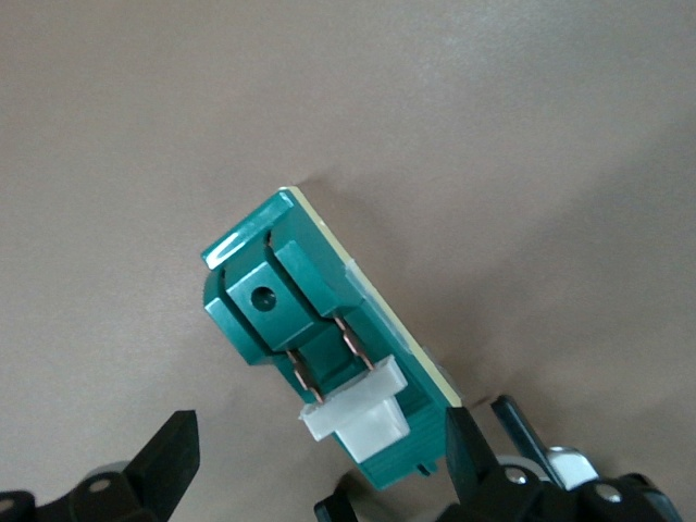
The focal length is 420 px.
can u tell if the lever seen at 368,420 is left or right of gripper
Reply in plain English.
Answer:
With respect to the fingers, the lever seen at 368,420 is located on the right.
